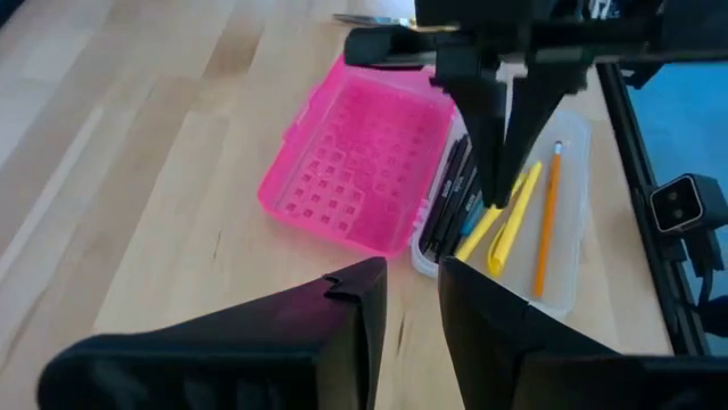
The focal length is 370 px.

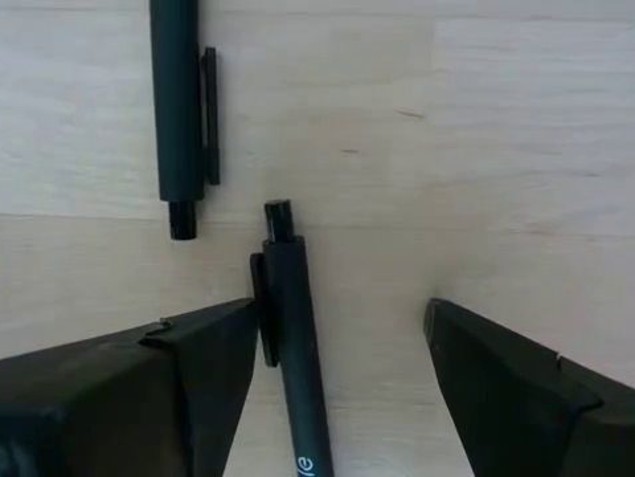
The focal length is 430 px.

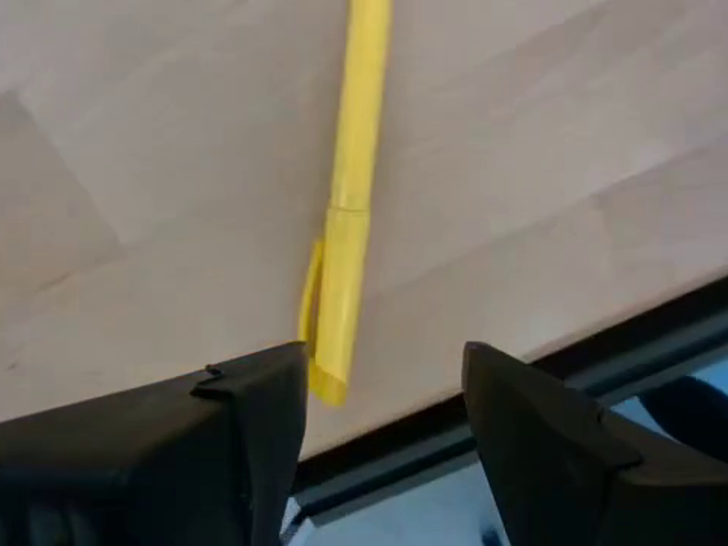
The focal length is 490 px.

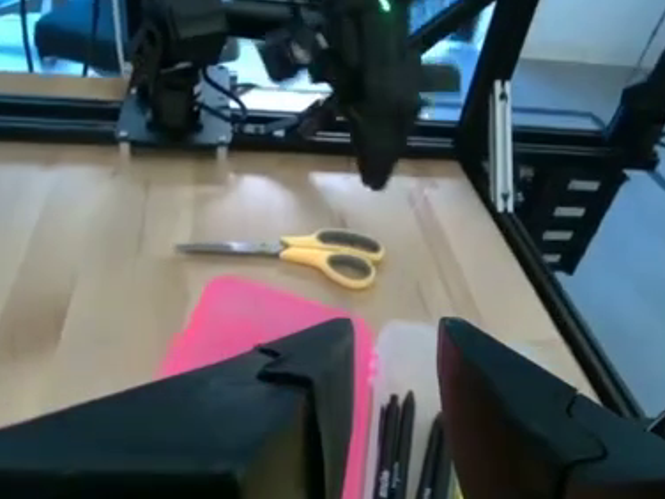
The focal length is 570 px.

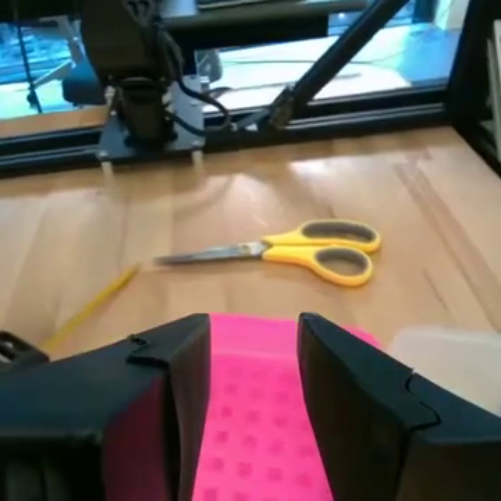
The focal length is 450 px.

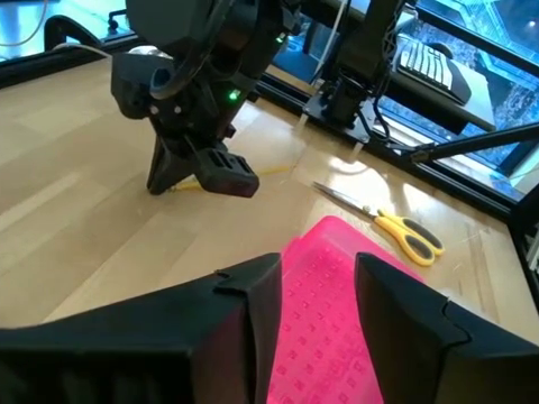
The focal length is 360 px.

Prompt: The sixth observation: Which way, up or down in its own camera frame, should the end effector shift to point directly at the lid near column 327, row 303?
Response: Down.

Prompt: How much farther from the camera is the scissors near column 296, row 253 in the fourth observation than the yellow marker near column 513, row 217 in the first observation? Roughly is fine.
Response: 211 mm.

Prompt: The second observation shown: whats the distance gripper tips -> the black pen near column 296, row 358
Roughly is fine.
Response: 13 mm.

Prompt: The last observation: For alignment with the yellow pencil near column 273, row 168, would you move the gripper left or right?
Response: Left.

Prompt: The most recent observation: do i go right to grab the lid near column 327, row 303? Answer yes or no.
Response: Yes.

